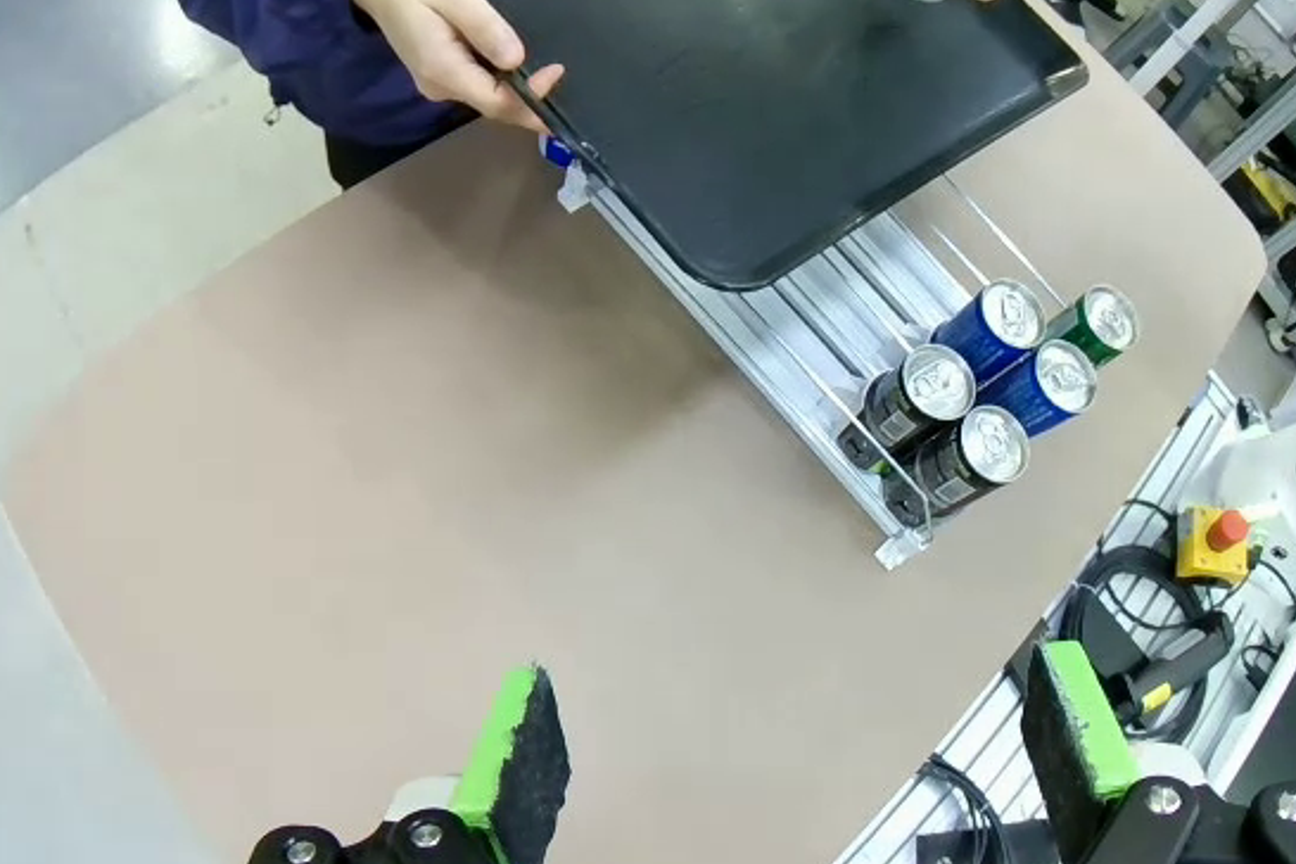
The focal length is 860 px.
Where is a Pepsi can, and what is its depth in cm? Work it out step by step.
Position in the image: (1052, 388)
Endpoints: (1020, 363), (1062, 418)
Apparent size = √((1062 - 1020)² + (418 - 363)²) = 69 px
True size ≈ 4.6 cm
Depth = focal length × true size / apparent size = 860 × 4.6 / 69 = 57.3 cm
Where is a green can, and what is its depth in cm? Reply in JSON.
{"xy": [1100, 324], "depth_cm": 56.9}
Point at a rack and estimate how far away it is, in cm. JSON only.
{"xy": [841, 319], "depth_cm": 67.1}
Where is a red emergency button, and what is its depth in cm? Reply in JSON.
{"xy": [1228, 530], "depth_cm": 79.8}
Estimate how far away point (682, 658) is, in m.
0.55
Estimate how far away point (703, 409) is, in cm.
61.8
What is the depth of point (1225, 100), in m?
2.52
